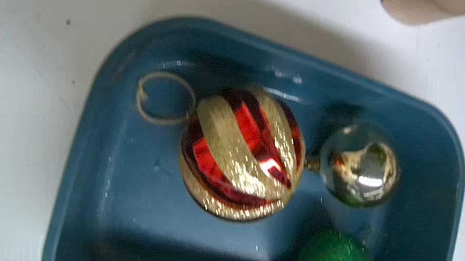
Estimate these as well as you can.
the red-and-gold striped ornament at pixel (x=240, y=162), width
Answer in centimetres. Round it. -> 7 cm
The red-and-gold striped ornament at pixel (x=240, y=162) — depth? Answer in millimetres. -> 178 mm
